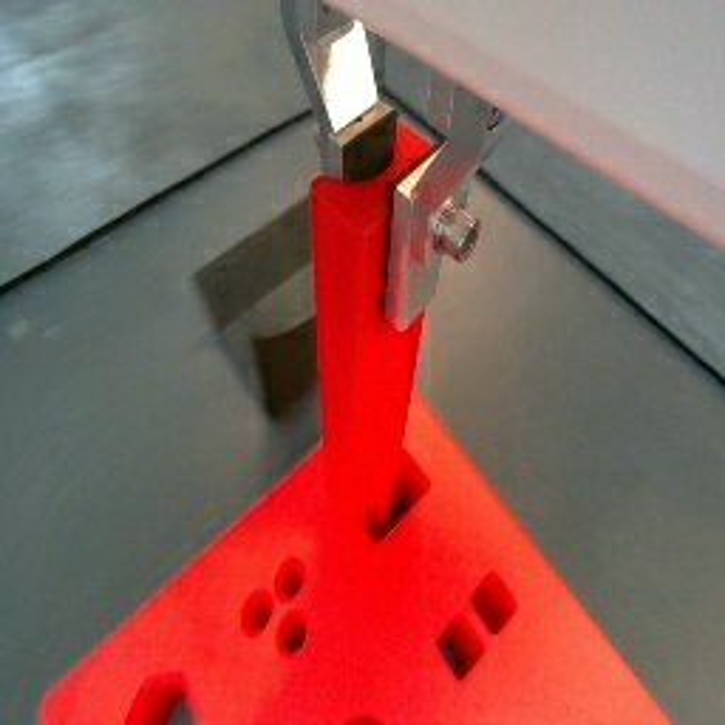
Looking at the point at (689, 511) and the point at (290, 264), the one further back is the point at (290, 264).
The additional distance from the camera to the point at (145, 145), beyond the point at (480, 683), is 220 mm.
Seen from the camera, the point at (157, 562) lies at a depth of 285 mm.
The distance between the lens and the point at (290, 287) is 383 mm.
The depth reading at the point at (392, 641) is 219 mm.
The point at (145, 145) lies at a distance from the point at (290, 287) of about 191 mm.
